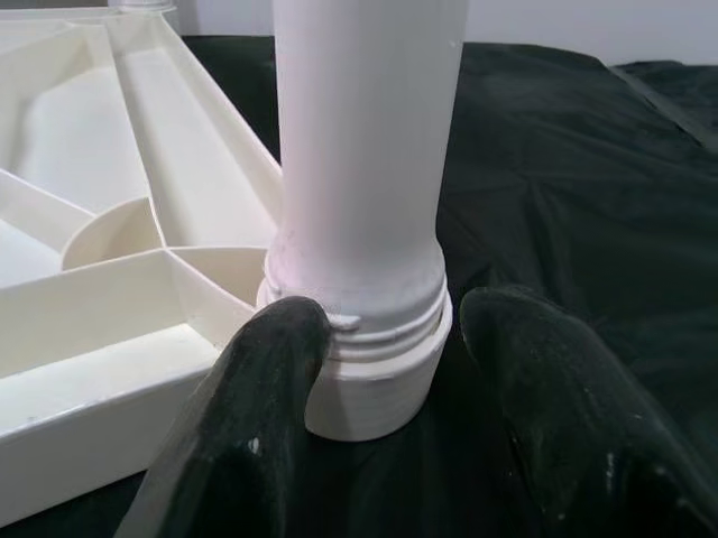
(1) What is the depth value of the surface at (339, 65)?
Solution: ~7.3 cm.
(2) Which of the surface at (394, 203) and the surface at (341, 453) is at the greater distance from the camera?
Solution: The surface at (341, 453).
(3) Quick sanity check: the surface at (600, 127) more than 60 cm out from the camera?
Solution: No.
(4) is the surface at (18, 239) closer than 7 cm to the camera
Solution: No.
